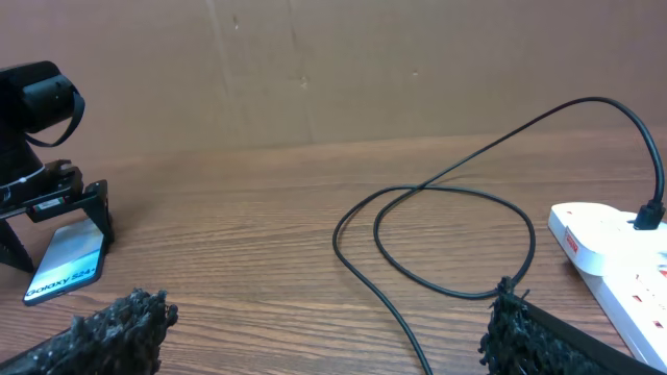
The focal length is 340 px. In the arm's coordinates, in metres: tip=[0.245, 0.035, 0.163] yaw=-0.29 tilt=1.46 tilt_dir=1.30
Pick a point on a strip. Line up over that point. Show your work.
Strip: at (615, 250)
Spot straight below the gripper: below the picture
Error right in the picture ≈ 0.204 m
Error up in the picture ≈ 0.134 m
Picture right, in the arm's axes = (cos(yaw), sin(yaw)) = (cos(-0.29), sin(-0.29)) = (0.958, -0.286)
Picture up, in the arm's axes = (-sin(yaw), cos(yaw)) = (0.286, 0.958)
Move = error right × picture right + error up × picture up = 0.204 × (0.958, -0.286) + 0.134 × (0.286, 0.958) = (0.234, 0.070) m
Goal = tip + move = (0.245, 0.035) + (0.234, 0.070) = (0.479, 0.105) m
Length of the move = √(0.234² + 0.070²) = 0.244 m
Already lined up (within 0.02 m)? 0.244 ≥ 0.02, so no
